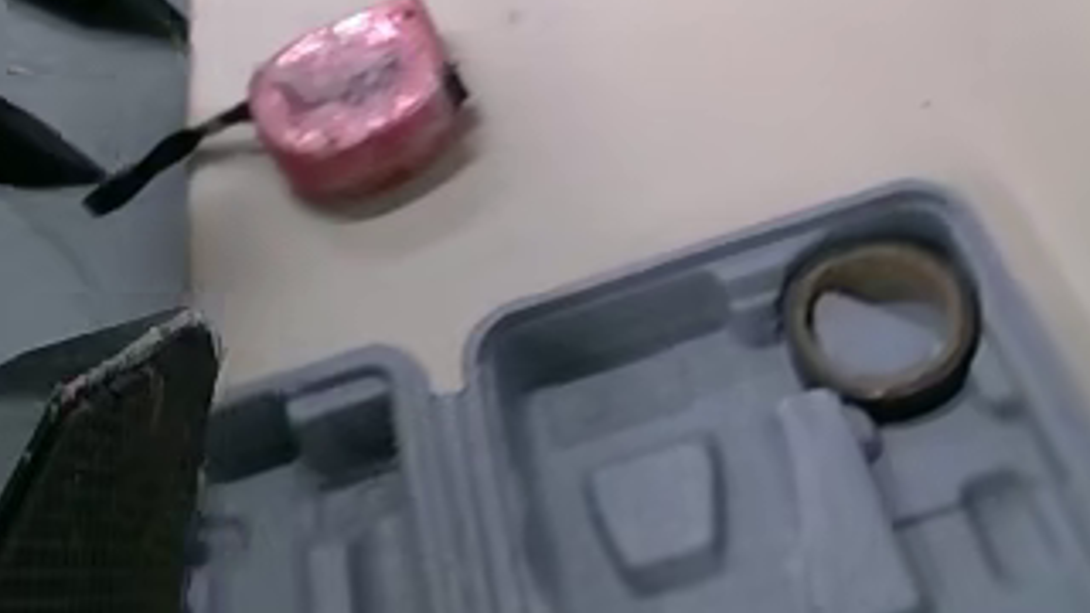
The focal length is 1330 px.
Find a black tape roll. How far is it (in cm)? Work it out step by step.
Pixel: (897, 270)
Edges: (785, 330), (979, 330)
Span in the image = 979 − 785 = 194 px
Real span ≈ 4.2 cm
Distance from the camera = focal length × real span / span in the image = 1330 × 4.2 / 194 = 28.8 cm
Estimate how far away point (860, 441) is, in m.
0.278
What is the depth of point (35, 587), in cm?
6.9
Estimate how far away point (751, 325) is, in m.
0.308
